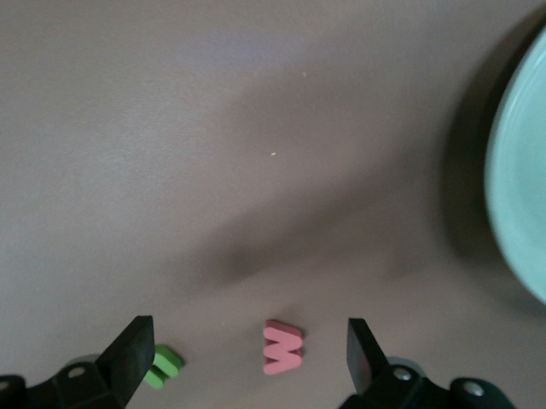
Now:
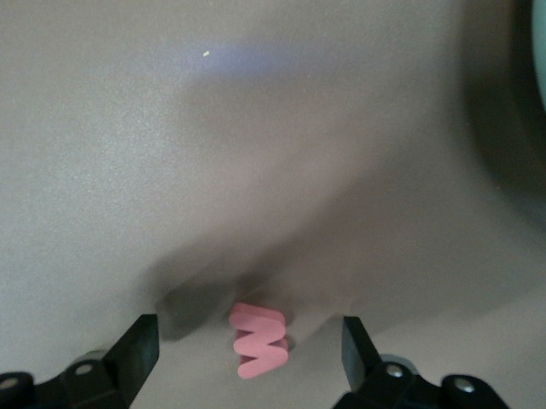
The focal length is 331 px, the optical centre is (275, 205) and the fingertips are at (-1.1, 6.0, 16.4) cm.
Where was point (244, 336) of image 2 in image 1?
[271, 344]
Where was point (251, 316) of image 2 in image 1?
[277, 330]
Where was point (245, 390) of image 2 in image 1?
[269, 384]
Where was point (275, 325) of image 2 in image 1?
[295, 338]
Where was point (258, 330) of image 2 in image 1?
[282, 340]
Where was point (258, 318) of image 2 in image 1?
[282, 332]
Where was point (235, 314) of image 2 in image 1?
[266, 328]
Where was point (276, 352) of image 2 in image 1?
[294, 357]
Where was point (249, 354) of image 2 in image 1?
[273, 358]
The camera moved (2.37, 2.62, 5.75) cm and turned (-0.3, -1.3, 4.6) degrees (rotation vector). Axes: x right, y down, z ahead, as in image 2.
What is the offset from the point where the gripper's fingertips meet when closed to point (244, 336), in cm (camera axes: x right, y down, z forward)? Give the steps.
Same point in image 1: (271, 344)
Lens distortion: small
With the camera's turn undone = (271, 344) rotated by (0.3, 1.3, -4.6) degrees = (290, 342)
Shift in x = 290 − 244 = 46 px
Pixels from centre = 290 − 275 = 15 px
Depth = (focal length × move right − pixels from centre × move ahead) / shift = (331 × 2.37 − 15 × 5.75) / 46 = (784.47 − 86.25) / 46 = 698.22 / 46 = 15.2 cm
Right of the camera = (x − centre x) × depth / focal length = (244 − 275) × 15.2 / 331 = -1.4 cm
Down from the camera = (y − centre y) × depth / focal length = (336 − 205) × 15.2 / 331 = 6.0 cm
From the fingertips = (right, down, depth) − fingertips = (-1.4, 6.0, 15.2) − (-1.1, 6.0, 16.4) = (-0.3, 0.0, -1.2) cm
Would closing now pinch that exact spot? yes
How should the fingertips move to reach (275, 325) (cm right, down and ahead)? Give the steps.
Same point in image 1: (295, 338)
Lens distortion: small
With the camera's turn undone = (295, 338) rotated by (0.3, 1.3, -4.6) degrees = (313, 334)
Shift in x = 313 − 275 = 38 px
Pixels from centre = 313 − 275 = 38 px
Depth = (focal length × move right − pixels from centre × move ahead) / shift = (331 × 2.37 − 38 × 5.75) / 38 = (784.47 − 218.5) / 38 = 565.97 / 38 = 14.9 cm
Right of the camera = (x − centre x) × depth / focal length = (275 − 275) × 14.9 / 331 = 0.0 cm
Down from the camera = (y − centre y) × depth / focal length = (325 − 205) × 14.9 / 331 = 5.4 cm
From the fingertips = (right, down, depth) − fingertips = (0.0, 5.4, 14.9) − (-1.1, 6.0, 16.4) = (1.1, -0.6, -1.5) cm
Would closing now pinch that exact spot? yes
